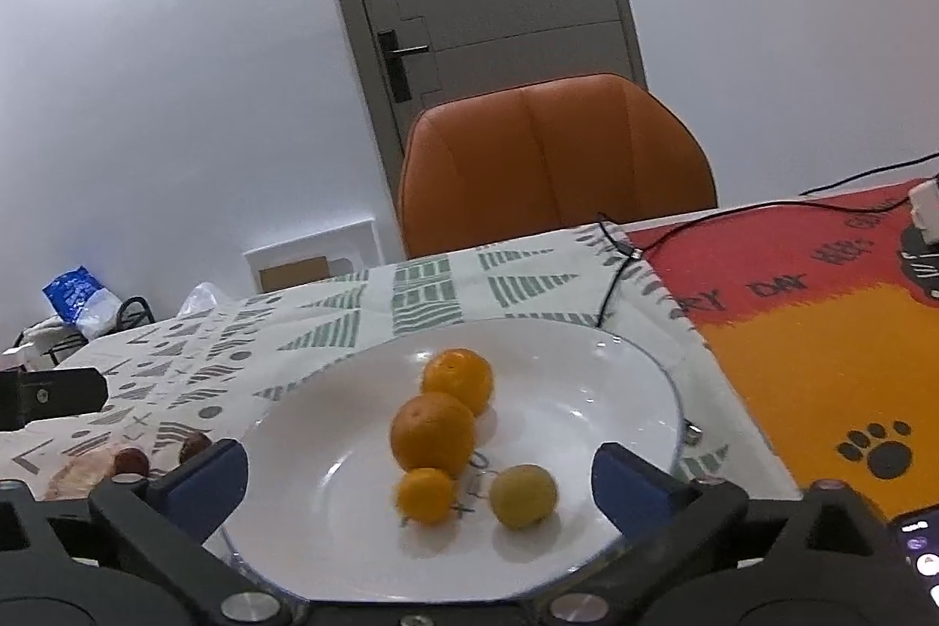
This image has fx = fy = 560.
Is the yellow-green fruit at pixel x=523, y=497 less wide than 4.2cm?
Yes
Moving the plate at pixel x=590, y=538 toward the large orange at pixel x=433, y=433: is that a move to the left or to the right in this view?
Left
Left or right: which way does the plate at pixel x=590, y=538 travel to reach the small orange fruit at pixel x=426, y=494 in this shot?
Left
Is the small orange fruit at pixel x=426, y=494 too wide to be grasped by fingers that can open only to 1cm?
Yes
Relative to the yellow-green fruit at pixel x=523, y=497, where is the plate at pixel x=590, y=538 along the camera's left/right, up/down and forward/back axes?
2.4cm right, 1.4cm down and 1.5cm back
